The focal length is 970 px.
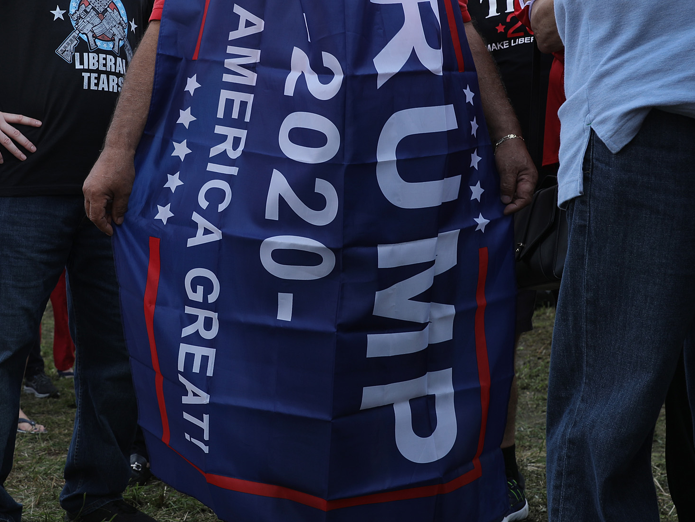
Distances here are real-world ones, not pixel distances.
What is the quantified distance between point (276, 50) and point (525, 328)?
134 centimetres

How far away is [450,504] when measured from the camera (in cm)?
232

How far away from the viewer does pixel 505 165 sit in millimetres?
2430

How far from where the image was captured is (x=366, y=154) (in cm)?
217

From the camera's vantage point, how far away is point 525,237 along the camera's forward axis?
2556 mm

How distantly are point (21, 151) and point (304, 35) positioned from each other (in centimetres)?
96

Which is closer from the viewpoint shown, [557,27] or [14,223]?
[557,27]

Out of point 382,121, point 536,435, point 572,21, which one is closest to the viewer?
point 572,21

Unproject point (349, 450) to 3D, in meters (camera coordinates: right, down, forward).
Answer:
(0.00, 0.41, 2.20)

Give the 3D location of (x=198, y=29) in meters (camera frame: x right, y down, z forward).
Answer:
(-0.36, -0.56, 2.31)

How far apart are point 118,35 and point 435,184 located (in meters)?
1.24

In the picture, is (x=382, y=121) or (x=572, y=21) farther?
(x=382, y=121)

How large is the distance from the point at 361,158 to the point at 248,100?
0.30 meters

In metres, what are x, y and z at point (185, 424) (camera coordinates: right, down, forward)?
(-0.39, 0.39, 2.33)

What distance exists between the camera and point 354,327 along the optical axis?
218 cm

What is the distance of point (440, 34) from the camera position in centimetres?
229

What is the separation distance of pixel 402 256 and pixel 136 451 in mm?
2310

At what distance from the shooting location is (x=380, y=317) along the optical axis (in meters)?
2.20

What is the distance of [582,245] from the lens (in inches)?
70.2

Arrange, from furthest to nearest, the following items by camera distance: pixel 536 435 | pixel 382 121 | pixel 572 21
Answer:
pixel 536 435 → pixel 382 121 → pixel 572 21

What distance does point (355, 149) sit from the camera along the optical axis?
216 cm

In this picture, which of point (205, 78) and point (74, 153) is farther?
point (74, 153)

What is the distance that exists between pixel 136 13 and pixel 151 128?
2.47ft
